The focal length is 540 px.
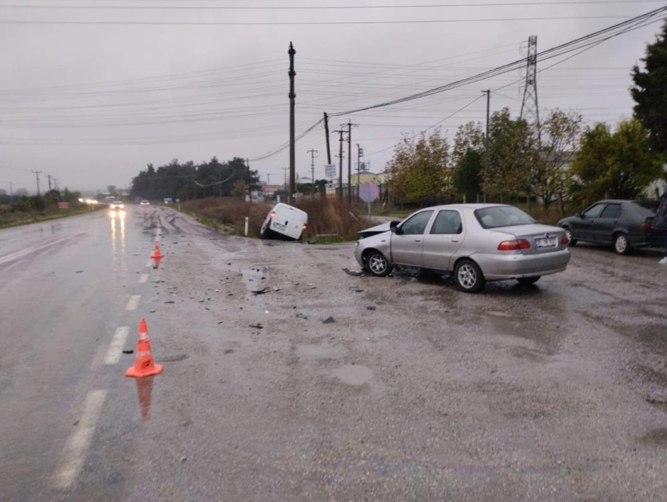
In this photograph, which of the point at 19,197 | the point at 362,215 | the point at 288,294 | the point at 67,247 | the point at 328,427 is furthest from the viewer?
the point at 19,197

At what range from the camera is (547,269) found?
9.10 metres

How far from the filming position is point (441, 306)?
8516 millimetres

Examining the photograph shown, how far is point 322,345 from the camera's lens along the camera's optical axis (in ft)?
21.2

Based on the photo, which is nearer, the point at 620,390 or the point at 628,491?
the point at 628,491

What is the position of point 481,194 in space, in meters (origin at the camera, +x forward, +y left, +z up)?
(46.31, -12.69, 4.85)

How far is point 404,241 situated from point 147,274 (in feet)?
19.8

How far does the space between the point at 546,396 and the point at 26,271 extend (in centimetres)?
1246

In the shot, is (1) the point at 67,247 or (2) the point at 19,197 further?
(2) the point at 19,197

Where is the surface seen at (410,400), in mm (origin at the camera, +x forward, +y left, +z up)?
(4664, -671, -1299)

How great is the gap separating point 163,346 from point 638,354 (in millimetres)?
5399

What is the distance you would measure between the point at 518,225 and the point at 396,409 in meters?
5.96

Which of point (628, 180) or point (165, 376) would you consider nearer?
point (165, 376)

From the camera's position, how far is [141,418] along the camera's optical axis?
4375mm

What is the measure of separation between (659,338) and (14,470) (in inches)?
264

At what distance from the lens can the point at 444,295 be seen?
9.41 metres

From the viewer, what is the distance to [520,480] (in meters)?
3.35

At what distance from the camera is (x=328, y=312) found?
8.31 m

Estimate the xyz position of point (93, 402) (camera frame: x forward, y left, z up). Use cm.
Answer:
(472, 210, -133)

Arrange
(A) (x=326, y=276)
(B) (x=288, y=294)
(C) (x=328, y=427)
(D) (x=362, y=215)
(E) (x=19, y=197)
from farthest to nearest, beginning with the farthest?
(E) (x=19, y=197), (D) (x=362, y=215), (A) (x=326, y=276), (B) (x=288, y=294), (C) (x=328, y=427)

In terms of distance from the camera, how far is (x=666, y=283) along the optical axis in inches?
404

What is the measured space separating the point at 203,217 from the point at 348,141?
58.0 feet

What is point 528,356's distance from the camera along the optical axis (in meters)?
5.89
